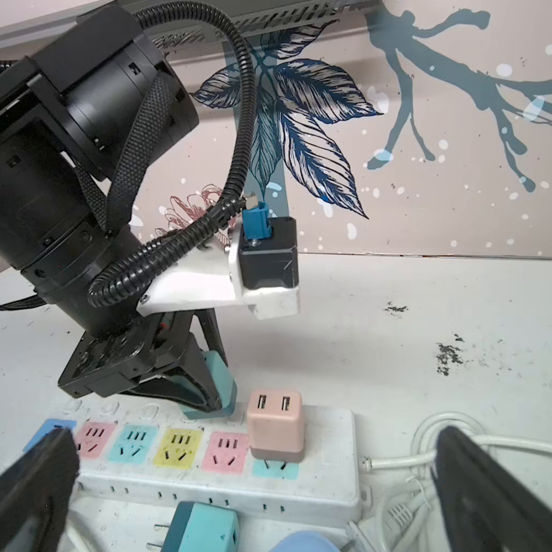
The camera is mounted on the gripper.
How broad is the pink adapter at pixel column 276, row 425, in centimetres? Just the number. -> 4.2
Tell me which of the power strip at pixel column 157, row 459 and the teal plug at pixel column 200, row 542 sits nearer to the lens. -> teal plug
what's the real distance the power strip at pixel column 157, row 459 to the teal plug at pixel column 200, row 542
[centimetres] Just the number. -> 7.3
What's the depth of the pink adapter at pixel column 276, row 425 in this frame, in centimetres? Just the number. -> 26.2
